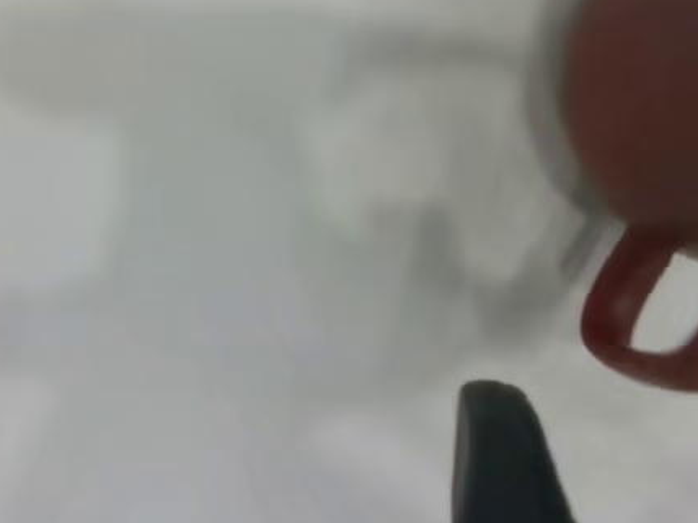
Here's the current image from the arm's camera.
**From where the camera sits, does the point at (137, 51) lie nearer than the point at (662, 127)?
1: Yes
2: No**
2

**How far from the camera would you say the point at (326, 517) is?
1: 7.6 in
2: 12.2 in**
2

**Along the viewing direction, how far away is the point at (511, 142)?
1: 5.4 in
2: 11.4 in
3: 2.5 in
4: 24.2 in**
2

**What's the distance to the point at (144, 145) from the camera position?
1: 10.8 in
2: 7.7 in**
1

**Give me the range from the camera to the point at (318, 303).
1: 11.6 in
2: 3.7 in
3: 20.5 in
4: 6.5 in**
1

